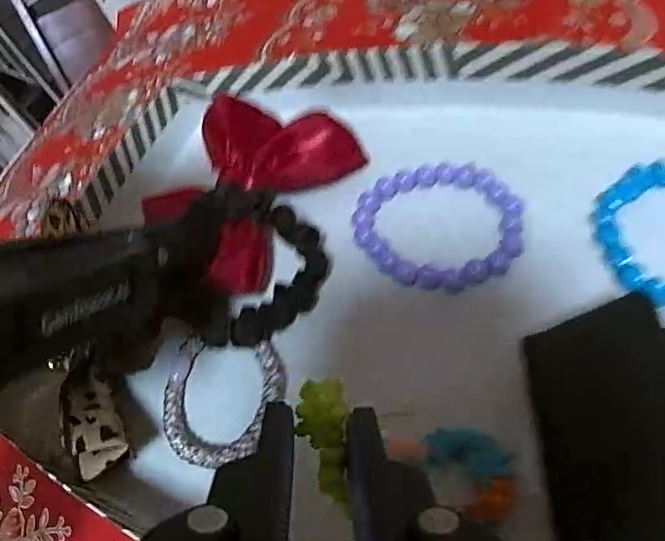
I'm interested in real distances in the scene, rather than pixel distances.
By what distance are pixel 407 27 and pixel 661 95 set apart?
18.1 cm

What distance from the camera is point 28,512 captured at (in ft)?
0.647

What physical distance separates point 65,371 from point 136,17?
0.524 m

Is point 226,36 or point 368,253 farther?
point 226,36

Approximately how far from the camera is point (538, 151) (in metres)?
0.207

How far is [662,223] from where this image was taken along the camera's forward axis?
0.545 ft

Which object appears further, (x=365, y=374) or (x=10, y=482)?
(x=10, y=482)

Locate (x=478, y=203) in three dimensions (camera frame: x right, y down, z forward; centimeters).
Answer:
(6.0, -2.8, 20.3)

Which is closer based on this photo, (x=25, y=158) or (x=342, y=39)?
(x=342, y=39)

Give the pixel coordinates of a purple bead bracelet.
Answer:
(440, 240)

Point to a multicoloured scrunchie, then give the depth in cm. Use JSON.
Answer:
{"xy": [461, 462], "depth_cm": 14.5}

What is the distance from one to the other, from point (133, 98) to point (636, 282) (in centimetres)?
41.2

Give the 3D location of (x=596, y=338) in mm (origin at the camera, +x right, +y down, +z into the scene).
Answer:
(73, 18, 128)

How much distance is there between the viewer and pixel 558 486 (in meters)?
0.123

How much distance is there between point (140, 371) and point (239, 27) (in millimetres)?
331

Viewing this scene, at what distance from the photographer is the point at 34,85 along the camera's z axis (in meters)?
2.034

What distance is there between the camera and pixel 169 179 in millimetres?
300

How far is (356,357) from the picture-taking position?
18.4cm

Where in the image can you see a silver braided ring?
(222, 412)

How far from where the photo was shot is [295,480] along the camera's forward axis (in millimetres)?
165
